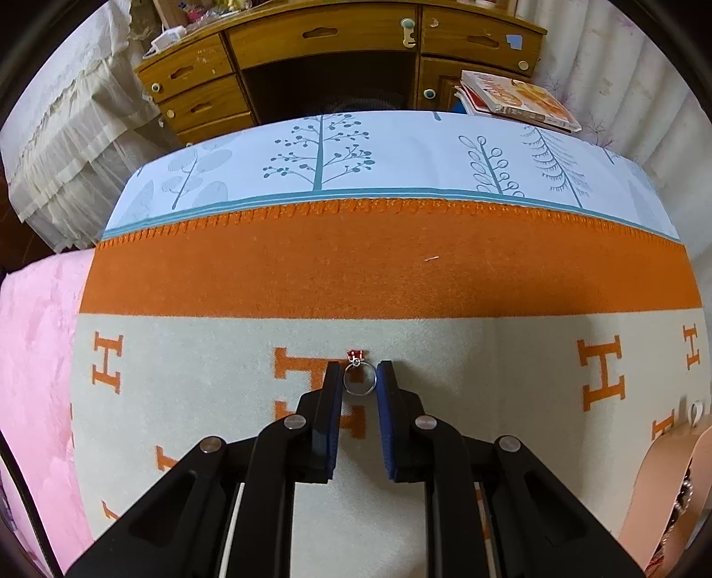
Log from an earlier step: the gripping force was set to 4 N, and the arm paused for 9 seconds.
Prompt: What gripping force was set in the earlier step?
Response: 4 N

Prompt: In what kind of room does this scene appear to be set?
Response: A bedroom

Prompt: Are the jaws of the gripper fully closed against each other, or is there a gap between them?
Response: There is a gap between them

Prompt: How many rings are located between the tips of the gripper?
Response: One

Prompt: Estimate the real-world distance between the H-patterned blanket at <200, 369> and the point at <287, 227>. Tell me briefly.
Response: Straight line: 10.0 cm.

